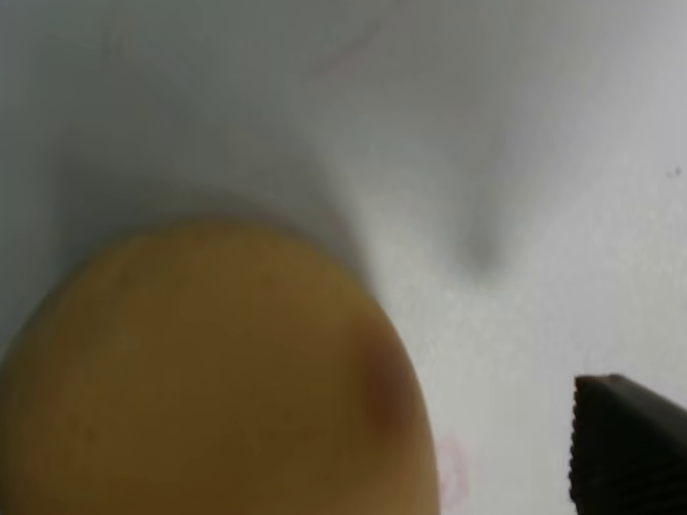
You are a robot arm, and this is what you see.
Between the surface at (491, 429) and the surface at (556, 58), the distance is 7 cm.
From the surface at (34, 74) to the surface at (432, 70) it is 7 cm.
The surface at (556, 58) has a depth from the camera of 15 cm.
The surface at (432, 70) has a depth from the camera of 14 cm.
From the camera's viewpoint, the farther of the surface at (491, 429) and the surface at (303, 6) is the surface at (491, 429).
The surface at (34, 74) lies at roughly 14 cm from the camera.
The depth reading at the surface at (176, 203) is 15 cm.
